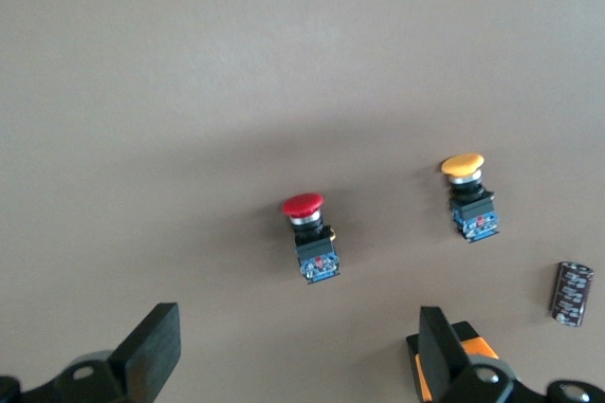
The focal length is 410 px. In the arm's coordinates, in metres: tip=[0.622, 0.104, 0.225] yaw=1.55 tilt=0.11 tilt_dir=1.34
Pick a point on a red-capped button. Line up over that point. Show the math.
Red-capped button: pixel (303, 205)
Going straight down, the gripper lands at: (290, 198)
Offset right in the picture ≈ 0.010 m
Offset up in the picture ≈ -0.004 m
Picture right, in the arm's axes = (cos(yaw), sin(yaw)) = (cos(1.55), sin(1.55)) = (0.021, 1.000)
Picture up, in the arm's axes = (-sin(yaw), cos(yaw)) = (-1.000, 0.021)
Move = offset right × picture right + offset up × picture up = 0.010 × (0.021, 1.000) + (-0.004) × (-1.000, 0.021) = (0.004, 0.010) m
Goal = tip + move = (0.622, 0.104) + (0.004, 0.010) = (0.626, 0.114) m
Distance to move = √(0.004² + 0.010²) = 0.011 m
Already lined up (within 0.02 m)? 0.011 < 0.02, so yes
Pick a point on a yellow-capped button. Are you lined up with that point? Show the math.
Yellow-capped button: pixel (460, 166)
Going straight down, the gripper lands at: (290, 198)
Offset right in the picture ≈ 0.158 m
Offset up in the picture ≈ 0.028 m
Picture right, in the arm's axes = (cos(yaw), sin(yaw)) = (cos(1.55), sin(1.55)) = (0.021, 1.000)
Picture up, in the arm's axes = (-sin(yaw), cos(yaw)) = (-1.000, 0.021)
Move = offset right × picture right + offset up × picture up = 0.158 × (0.021, 1.000) + 0.028 × (-1.000, 0.021) = (-0.025, 0.159) m
Goal = tip + move = (0.622, 0.104) + (-0.025, 0.159) = (0.597, 0.263) m
Distance to move = √((-0.025)² + 0.159²) = 0.161 m
Lined up (within 0.02 m)? 0.161 ≥ 0.02, so no
